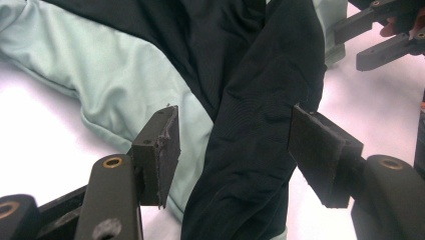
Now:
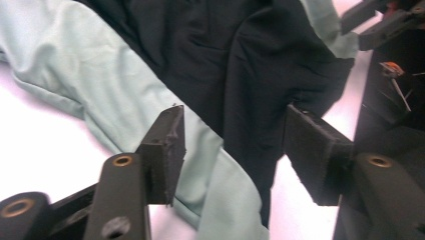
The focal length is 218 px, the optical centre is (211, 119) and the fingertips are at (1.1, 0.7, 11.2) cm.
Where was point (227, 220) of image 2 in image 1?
out of view
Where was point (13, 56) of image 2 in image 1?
[86, 97]
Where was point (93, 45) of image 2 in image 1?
[159, 88]
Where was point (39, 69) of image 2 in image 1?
[107, 110]
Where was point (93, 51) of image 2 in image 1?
[159, 95]
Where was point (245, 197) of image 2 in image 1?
out of view
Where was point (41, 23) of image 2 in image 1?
[113, 62]
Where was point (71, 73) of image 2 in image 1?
[139, 119]
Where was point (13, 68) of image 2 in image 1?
[84, 108]
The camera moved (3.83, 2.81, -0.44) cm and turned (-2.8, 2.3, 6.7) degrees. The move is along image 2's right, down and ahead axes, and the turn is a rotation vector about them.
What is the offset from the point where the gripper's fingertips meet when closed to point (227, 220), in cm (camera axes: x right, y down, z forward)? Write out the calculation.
In image 1: out of view, so can't triangulate
Depth ≈ 12.6 cm
Right of the camera = (x - centre x) · depth / focal length = (227 - 211) · 12.6 / 218 = 0.9 cm
Down from the camera = (y - centre y) · depth / focal length = (220 - 119) · 12.6 / 218 = 5.8 cm
Offset = (right, down, depth) - fingertips = (0.9, 5.8, 12.6) - (1.1, 0.7, 11.2) = (-0.2, 5.1, 1.4) cm
Between the fingers? no
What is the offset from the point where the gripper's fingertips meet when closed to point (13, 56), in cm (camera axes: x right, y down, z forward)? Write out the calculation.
In image 1: (86, 97)
Lens distortion: small
With the camera's turn undone = (86, 97) rotated by (2.8, -2.3, -6.7) degrees = (71, 101)
Parallax in x = 71 - 13 = 58 px
Pixels from centre = 71 - 211 = -140 px
Depth = (focal length · move right - pixels from centre · move ahead) / parallax = (218 · 3.83 - (-140) · (-0.44)) / 58 = (834.94 - 61.6) / 58 = 773.34 / 58 = 13.3 cm
Right of the camera = (x - centre x) · depth / focal length = (13 - 211) · 13.3 / 218 = -12.1 cm
Down from the camera = (y - centre y) · depth / focal length = (56 - 119) · 13.3 / 218 = -3.8 cm
Offset = (right, down, depth) - fingertips = (-12.1, -3.8, 13.3) - (1.1, 0.7, 11.2) = (-13.2, -4.5, 2.1) cm
Between the fingers? no
